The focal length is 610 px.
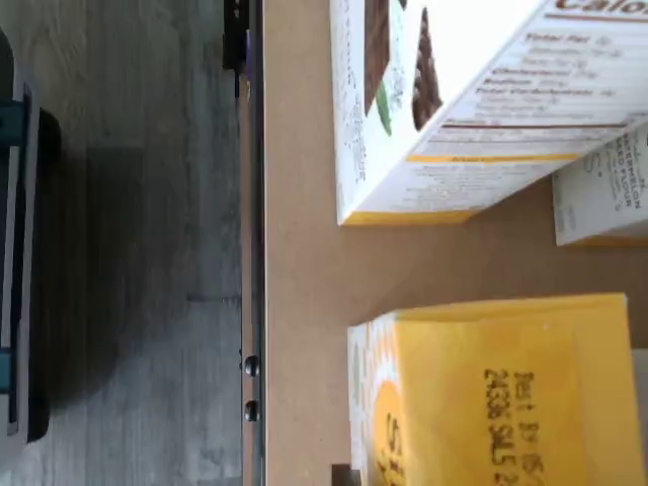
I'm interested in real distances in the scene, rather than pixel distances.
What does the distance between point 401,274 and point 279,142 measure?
0.073m

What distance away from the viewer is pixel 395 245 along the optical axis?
0.813 ft

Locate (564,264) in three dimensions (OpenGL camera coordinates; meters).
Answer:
(0.097, -0.004, -0.256)

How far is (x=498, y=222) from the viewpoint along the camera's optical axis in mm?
255

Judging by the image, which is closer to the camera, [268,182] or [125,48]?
[268,182]

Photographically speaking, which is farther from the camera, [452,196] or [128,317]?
[128,317]

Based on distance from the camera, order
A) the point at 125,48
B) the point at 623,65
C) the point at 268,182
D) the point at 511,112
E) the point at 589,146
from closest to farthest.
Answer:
the point at 623,65, the point at 511,112, the point at 589,146, the point at 268,182, the point at 125,48

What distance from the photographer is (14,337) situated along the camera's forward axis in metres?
0.611

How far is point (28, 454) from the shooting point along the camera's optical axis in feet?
2.829

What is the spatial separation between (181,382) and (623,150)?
0.801 meters

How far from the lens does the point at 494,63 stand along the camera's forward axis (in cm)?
10.3

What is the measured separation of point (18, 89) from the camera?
630 mm

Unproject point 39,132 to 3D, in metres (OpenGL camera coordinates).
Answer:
(-0.367, 0.153, -0.772)

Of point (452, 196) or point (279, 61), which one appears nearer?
point (452, 196)

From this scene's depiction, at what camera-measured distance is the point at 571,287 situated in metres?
0.255

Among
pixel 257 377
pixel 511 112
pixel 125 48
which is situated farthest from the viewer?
pixel 125 48

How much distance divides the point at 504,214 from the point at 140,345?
75.8 centimetres

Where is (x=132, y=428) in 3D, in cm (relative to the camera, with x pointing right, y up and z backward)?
(-29.0, -25.2, -88.8)

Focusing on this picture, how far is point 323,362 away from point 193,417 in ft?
2.373

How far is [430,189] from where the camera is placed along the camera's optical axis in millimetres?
190

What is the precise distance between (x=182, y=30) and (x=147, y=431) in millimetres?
627

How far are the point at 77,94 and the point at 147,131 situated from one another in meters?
0.118

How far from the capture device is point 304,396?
234 mm
